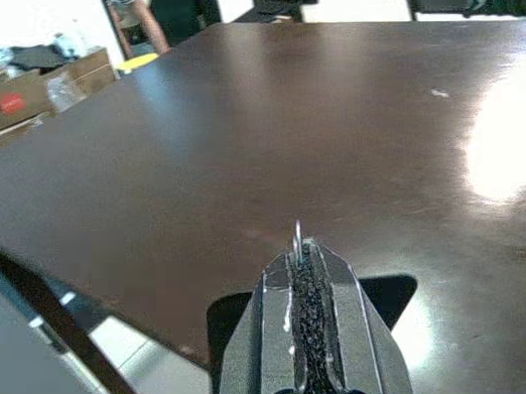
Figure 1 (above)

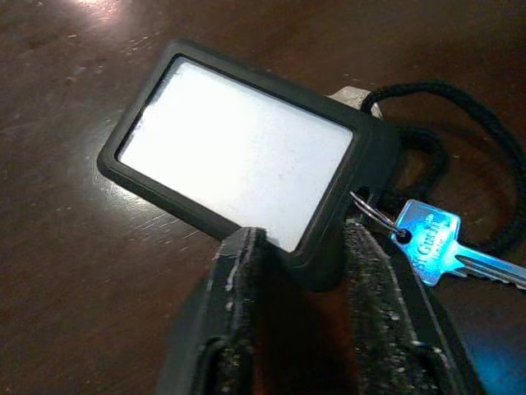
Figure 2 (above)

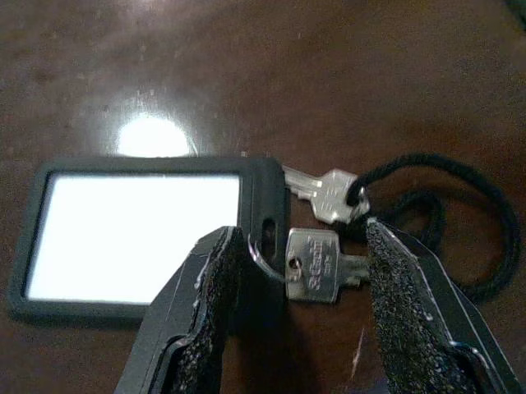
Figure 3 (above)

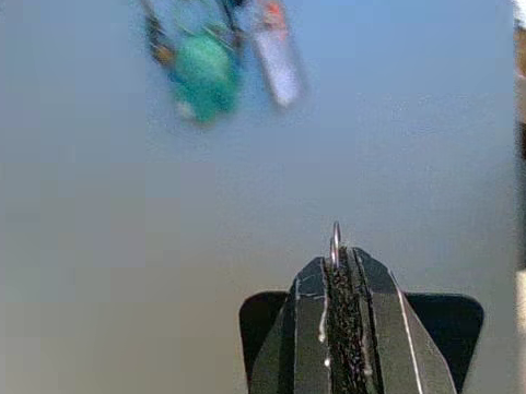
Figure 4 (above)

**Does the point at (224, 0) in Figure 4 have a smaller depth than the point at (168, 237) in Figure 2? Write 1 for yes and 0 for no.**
0

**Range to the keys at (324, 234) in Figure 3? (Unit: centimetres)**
12.0

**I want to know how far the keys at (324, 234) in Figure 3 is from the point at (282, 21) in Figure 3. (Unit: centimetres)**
9.9

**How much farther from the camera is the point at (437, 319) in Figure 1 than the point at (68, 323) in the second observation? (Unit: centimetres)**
10.5

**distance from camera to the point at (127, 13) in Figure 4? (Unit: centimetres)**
45.9

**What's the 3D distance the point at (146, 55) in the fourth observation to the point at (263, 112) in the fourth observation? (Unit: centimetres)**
13.8

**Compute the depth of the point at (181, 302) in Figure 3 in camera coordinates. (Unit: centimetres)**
7.2

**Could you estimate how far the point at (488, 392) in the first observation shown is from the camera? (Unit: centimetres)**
18.9

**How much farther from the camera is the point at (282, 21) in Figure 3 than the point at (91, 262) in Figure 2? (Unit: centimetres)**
2.3

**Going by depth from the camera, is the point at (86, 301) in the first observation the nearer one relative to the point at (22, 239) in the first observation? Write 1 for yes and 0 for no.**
1

